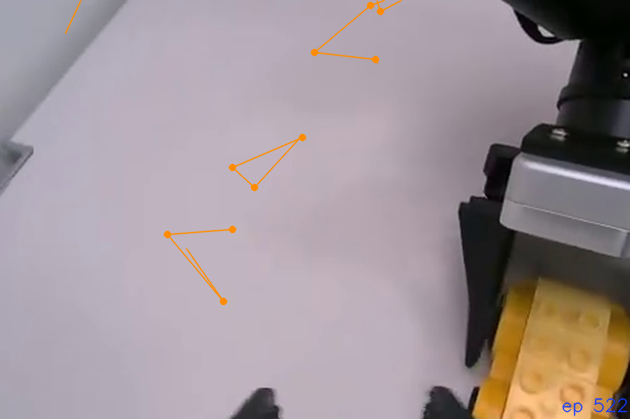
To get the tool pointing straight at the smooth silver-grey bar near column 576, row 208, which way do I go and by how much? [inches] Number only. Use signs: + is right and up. (+3.0, +0.1)
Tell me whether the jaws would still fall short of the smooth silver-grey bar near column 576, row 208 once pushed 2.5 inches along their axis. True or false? true
